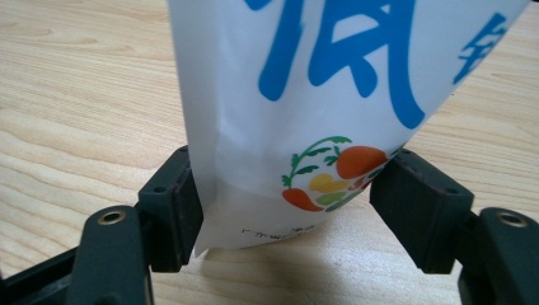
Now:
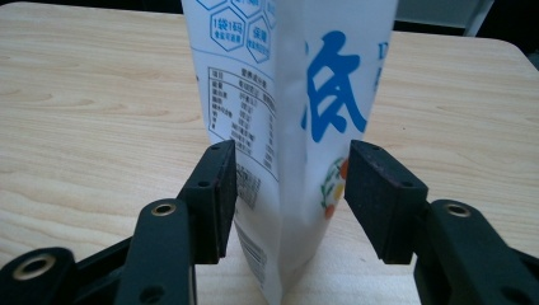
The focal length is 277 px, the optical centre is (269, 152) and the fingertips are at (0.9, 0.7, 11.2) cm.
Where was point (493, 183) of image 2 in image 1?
out of view
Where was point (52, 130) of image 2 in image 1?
[49, 67]
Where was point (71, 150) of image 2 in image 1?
[69, 90]
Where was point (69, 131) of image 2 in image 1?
[68, 70]
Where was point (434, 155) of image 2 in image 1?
[488, 126]
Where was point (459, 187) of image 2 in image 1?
[520, 164]
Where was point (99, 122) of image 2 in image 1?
[103, 63]
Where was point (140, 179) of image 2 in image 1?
[145, 127]
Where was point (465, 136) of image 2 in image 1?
[526, 108]
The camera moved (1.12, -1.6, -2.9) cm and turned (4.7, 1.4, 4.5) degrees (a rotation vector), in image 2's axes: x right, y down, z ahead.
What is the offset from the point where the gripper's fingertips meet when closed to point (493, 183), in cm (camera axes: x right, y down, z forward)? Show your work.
Same point in image 1: out of view, so can't triangulate
Estimated depth ≈ 20.1 cm
Right of the camera ≈ 16.5 cm
Down from the camera ≈ 2.3 cm
From the fingertips = (right, down, depth) − fingertips = (16.5, 2.3, 20.1) − (0.9, 0.7, 11.2) = (15.6, 1.6, 8.9) cm
Between the fingers? no
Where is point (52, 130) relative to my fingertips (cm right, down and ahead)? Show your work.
Same point in image 1: (49, 67)
Lens distortion: small
With the camera's turn undone = (49, 67) rotated by (-4.7, -1.4, -4.5) degrees = (37, 107)
Disparity in y = 107 − 130 = -23 px
Pixels from centre = 107 − 152 = -45 px
Depth = (focal length × move down − pixels from centre × move ahead) ÷ disparity = (277 × (-1.6) − (-45) × (-2.9)) ÷ (-23) = (-443.2 − 130.5) ÷ (-23) = -573.7 ÷ (-23) = 24.9 cm
Right of the camera = (x − centre x) × depth ÷ focal length = (52 − 269) × 24.9 ÷ 277 = -19.5 cm
Down from the camera = (y − centre y) × depth ÷ focal length = (130 − 152) × 24.9 ÷ 277 = -2.0 cm
From the fingertips = (right, down, depth) − fingertips = (-19.5, -2.0, 24.9) − (0.9, 0.7, 11.2) = (-20.4, -2.7, 13.7) cm
Between the fingers? no
